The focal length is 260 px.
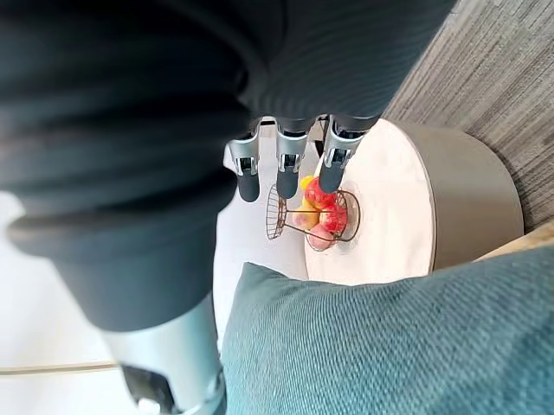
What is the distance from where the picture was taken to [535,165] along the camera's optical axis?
495mm

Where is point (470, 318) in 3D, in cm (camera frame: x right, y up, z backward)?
(5.4, -2.7, -7.0)

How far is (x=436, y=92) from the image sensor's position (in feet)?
2.327

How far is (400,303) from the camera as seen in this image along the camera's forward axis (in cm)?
8.6

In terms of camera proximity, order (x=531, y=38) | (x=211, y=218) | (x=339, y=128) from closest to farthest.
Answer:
(x=211, y=218), (x=339, y=128), (x=531, y=38)

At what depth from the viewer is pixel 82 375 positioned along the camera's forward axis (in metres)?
0.757

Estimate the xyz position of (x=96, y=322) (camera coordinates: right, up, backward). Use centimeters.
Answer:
(-4.1, -2.5, -6.2)

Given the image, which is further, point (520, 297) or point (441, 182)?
point (441, 182)

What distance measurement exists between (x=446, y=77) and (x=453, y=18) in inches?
5.53

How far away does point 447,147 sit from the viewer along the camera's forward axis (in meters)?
0.556

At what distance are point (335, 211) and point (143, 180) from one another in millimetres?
664

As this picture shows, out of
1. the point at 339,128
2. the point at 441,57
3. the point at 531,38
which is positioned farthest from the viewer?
the point at 441,57

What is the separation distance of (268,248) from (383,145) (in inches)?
24.46

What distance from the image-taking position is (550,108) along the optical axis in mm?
465

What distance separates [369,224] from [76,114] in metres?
0.594

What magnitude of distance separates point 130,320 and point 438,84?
89.7 centimetres

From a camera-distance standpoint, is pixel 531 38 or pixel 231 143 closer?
pixel 231 143

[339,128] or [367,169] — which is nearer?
[339,128]

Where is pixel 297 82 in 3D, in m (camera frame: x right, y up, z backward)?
(0.007, 0.034, -0.065)

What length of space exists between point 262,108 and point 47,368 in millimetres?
1040

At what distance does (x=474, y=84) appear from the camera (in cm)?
60.6

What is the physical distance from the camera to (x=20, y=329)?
773 millimetres

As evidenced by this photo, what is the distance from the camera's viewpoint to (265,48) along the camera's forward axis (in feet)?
0.174
